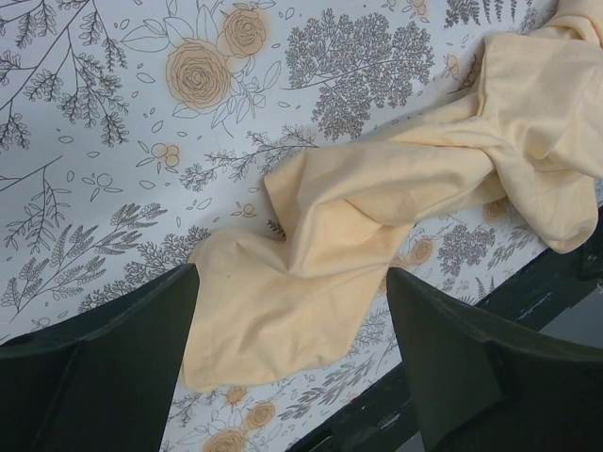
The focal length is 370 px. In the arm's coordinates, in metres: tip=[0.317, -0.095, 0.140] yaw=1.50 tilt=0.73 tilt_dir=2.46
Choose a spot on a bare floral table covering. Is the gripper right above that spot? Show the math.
Bare floral table covering: at (149, 112)
Where the gripper would land: (211, 208)
Offset right in the image: about -0.034 m
Offset up in the image: about 0.063 m
Image right, in the arm's axes = (cos(yaw), sin(yaw)) = (cos(1.50), sin(1.50)) = (0.071, 0.997)
Image up, in the arm's axes = (-sin(yaw), cos(yaw)) = (-0.997, 0.071)
Move = offset right * image right + offset up * image up = -0.034 * (0.071, 0.997) + 0.063 * (-0.997, 0.071) = (-0.065, -0.029) m
Target = tip + move = (0.317, -0.095) + (-0.065, -0.029) = (0.252, -0.124) m
Length of the move = sqrt((-0.065)^2 + (-0.029)^2) = 0.071 m
Lined up (within 0.02 m)? 0.071 >= 0.02, so no
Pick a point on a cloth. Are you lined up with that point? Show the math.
Cloth: at (284, 305)
Where the gripper would land: (211, 208)
Offset right in the image: about 0.044 m
Offset up in the image: about -0.074 m
Image right, in the arm's axes = (cos(yaw), sin(yaw)) = (cos(1.50), sin(1.50)) = (0.071, 0.997)
Image up, in the arm's axes = (-sin(yaw), cos(yaw)) = (-0.997, 0.071)
Move = offset right * image right + offset up * image up = 0.044 * (0.071, 0.997) + (-0.074) * (-0.997, 0.071) = (0.077, 0.039) m
Target = tip + move = (0.317, -0.095) + (0.077, 0.039) = (0.394, -0.056) m
Length of the move = sqrt(0.077^2 + 0.039^2) = 0.086 m
Lined up (within 0.02 m)? 0.086 >= 0.02, so no
